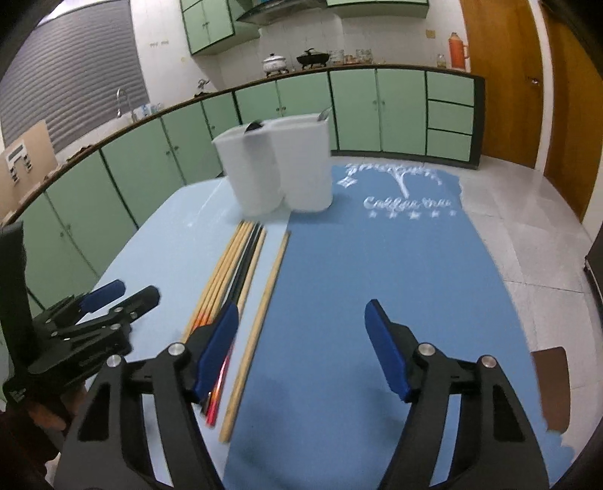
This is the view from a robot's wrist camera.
The z-distance from the camera to pixel (217, 281) is 0.24 m.
Looking at pixel (395, 325) and pixel (128, 224), the one further back is pixel (128, 224).
Between pixel (128, 224) and pixel (302, 128), the distance is 1.47 m.
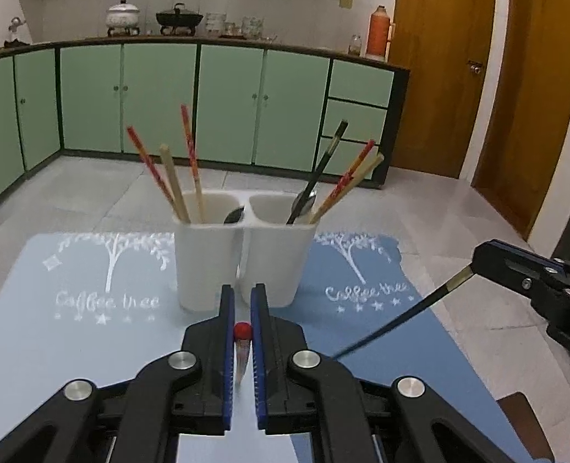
The z-distance from the camera to pixel (231, 98) is 1.76 m.
Looking at pixel (123, 353) and pixel (160, 384), the one further back is pixel (123, 353).
Between pixel (231, 98) and pixel (392, 239), the distance is 1.44 m.
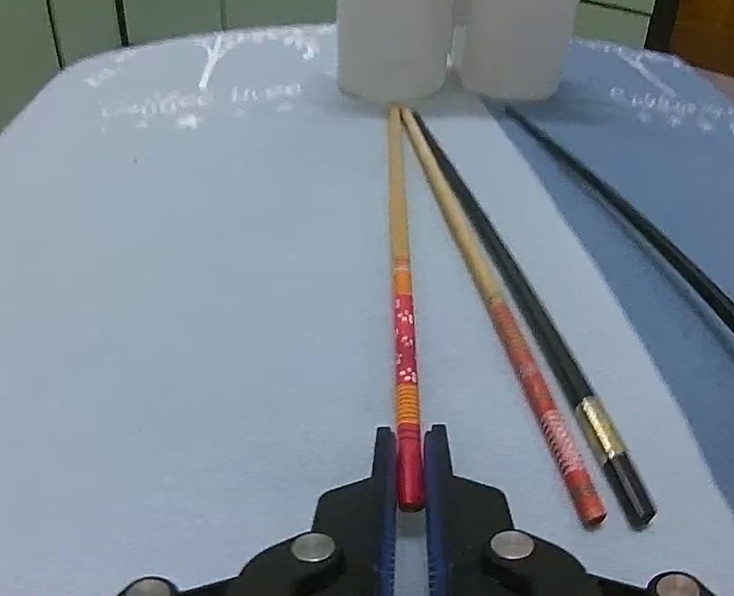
The z-distance from the camera to pixel (93, 318) is 0.18 m.
Looking at pixel (569, 349) and pixel (230, 59), the one further back is pixel (230, 59).
Between pixel (569, 349) and pixel (230, 59), the distance is 0.32 m.
